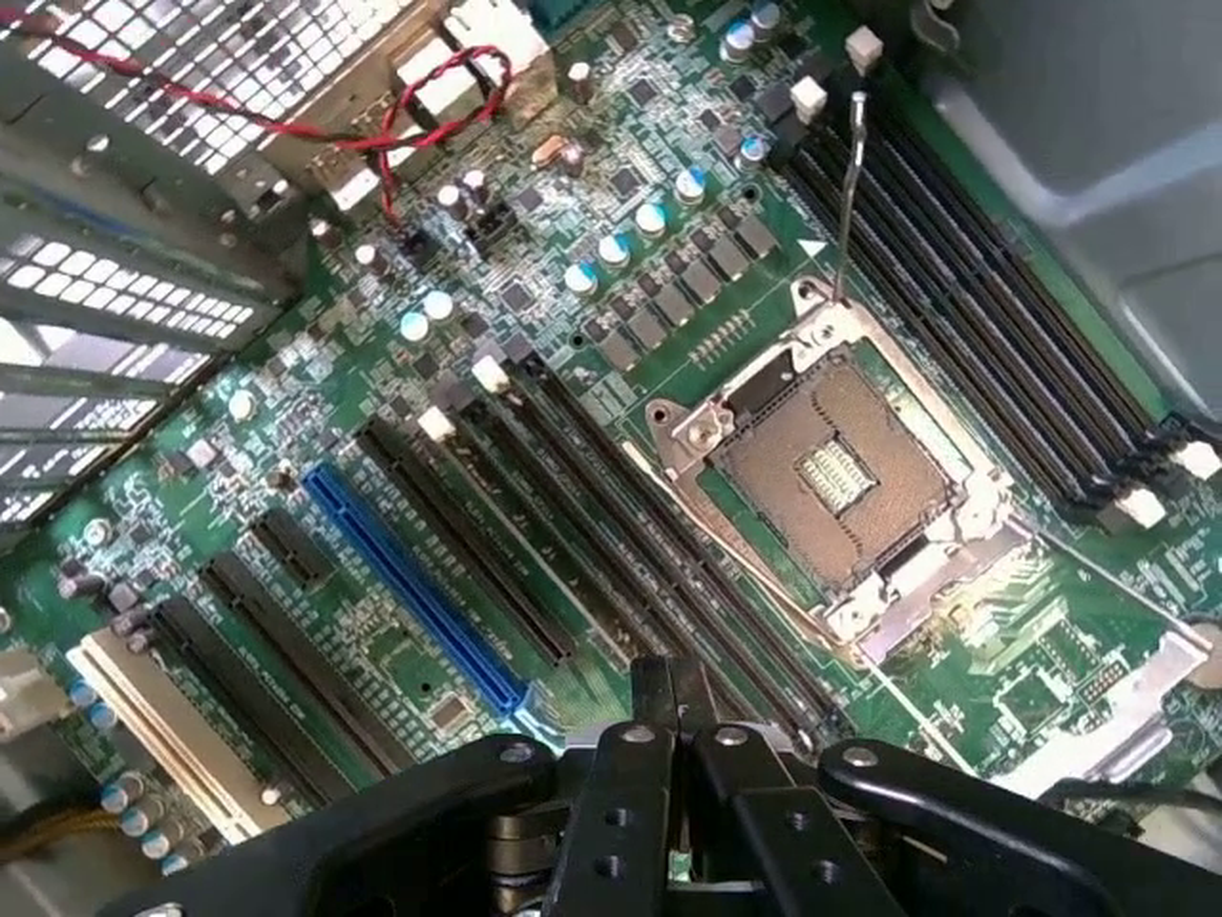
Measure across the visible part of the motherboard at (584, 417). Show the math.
Real size ≈ 30.5 cm
Edge pixels: (125, 455), (1145, 371)
Size in the image = sqrt((1145 - 125)^2 + (455 - 371)^2) = 1023 px
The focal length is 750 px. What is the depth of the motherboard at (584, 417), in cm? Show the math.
Distance = focal length * real size / size in the image = 750 * 30.5 / 1023 = 22.4 cm
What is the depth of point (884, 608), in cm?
21.7
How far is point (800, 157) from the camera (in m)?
0.214
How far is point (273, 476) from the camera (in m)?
0.220
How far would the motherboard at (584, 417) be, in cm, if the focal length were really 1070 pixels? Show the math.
Distance = focal length * real size / size in the image = 1070 * 30.5 / 1023 = 31.9 cm
